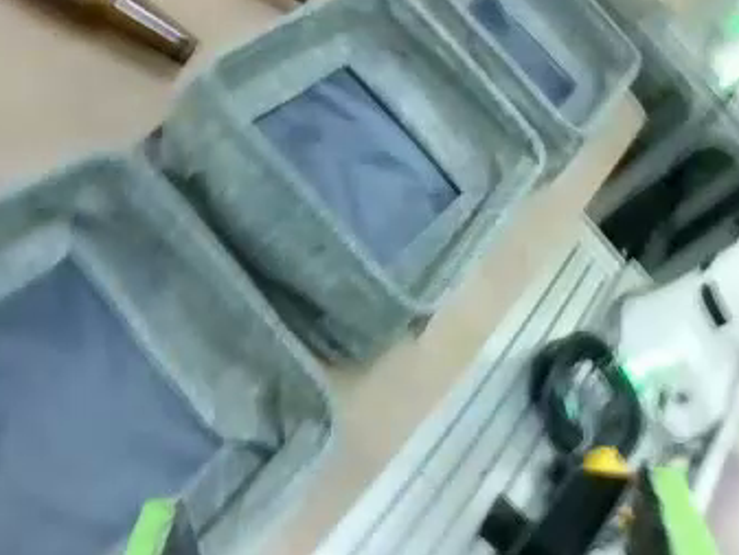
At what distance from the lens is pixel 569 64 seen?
947 millimetres

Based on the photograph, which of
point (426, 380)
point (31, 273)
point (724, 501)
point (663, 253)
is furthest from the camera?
point (663, 253)

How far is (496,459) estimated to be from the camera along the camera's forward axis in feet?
2.625

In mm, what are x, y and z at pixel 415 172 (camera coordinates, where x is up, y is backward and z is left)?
(93, -699, -42)

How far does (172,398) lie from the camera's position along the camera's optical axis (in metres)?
0.470

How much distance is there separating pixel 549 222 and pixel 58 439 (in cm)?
54.1

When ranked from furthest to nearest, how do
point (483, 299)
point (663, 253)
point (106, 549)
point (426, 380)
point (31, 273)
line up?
point (663, 253) → point (483, 299) → point (426, 380) → point (31, 273) → point (106, 549)

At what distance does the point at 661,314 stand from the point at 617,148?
0.214 metres

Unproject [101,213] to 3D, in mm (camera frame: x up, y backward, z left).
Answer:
(40, -471, 164)

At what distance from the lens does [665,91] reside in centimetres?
231.9

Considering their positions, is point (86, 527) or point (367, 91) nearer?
point (86, 527)

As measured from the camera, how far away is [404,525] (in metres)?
0.696

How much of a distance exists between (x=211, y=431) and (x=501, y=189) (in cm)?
31.8

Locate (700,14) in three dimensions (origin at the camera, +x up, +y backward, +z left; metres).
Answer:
(0.691, -1.919, -0.894)

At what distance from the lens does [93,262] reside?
475 millimetres

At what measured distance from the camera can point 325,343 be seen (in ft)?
1.772

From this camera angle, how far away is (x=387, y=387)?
578 millimetres

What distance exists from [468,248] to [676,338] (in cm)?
47.7

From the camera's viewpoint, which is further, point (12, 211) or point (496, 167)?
point (496, 167)

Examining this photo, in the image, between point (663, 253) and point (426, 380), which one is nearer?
point (426, 380)

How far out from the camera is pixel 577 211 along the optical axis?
83.7 centimetres

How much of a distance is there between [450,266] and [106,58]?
0.303 meters

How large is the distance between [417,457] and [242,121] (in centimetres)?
39.4
